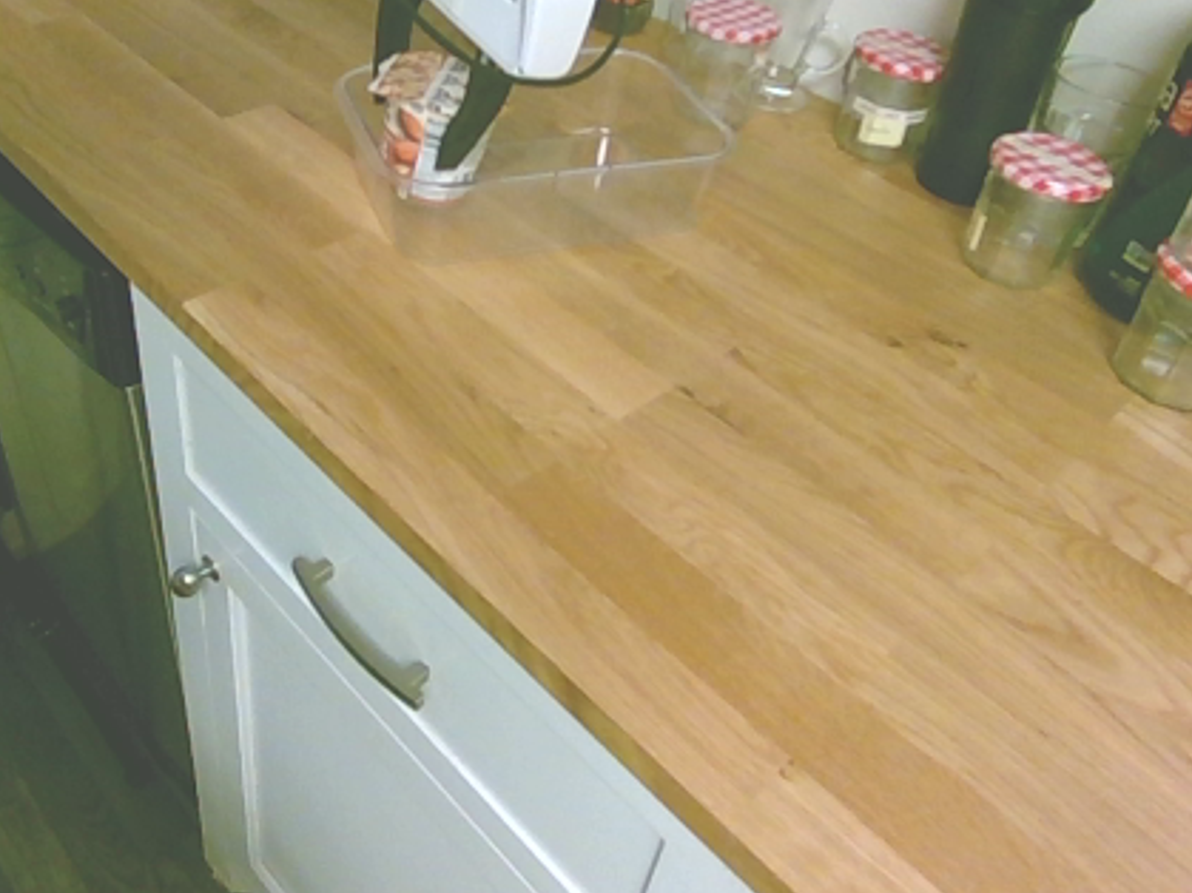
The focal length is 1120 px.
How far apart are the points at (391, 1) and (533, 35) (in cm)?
16.0
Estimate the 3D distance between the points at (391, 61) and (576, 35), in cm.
17.0
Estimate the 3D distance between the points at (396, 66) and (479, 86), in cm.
10.6
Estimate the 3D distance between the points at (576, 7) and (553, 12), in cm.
1.7
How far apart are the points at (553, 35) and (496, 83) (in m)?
0.067
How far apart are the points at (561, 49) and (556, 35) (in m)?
0.011
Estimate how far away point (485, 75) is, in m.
0.690
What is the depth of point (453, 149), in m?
0.729
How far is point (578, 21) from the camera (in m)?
0.647
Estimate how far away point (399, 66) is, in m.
0.780
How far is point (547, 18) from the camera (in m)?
0.632
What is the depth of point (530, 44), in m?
0.639
